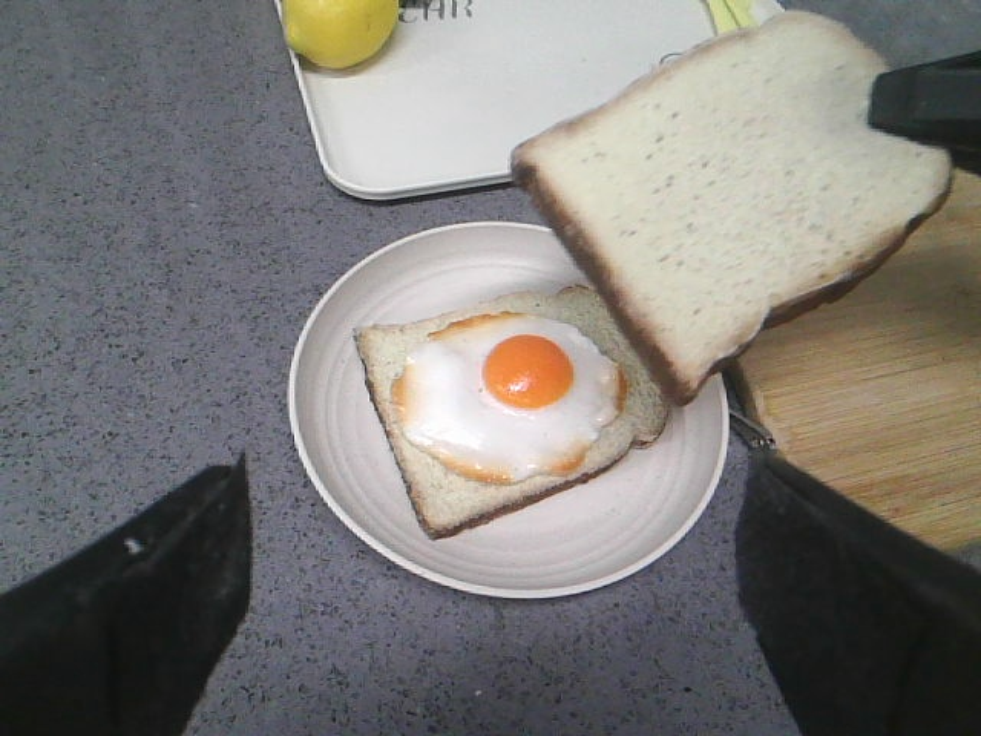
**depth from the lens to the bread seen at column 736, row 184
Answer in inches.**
10.5in

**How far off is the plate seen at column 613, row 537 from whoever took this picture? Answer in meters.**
0.320m

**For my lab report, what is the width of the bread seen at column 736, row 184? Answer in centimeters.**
12.7cm

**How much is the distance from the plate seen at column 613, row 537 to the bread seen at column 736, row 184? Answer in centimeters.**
15.3cm

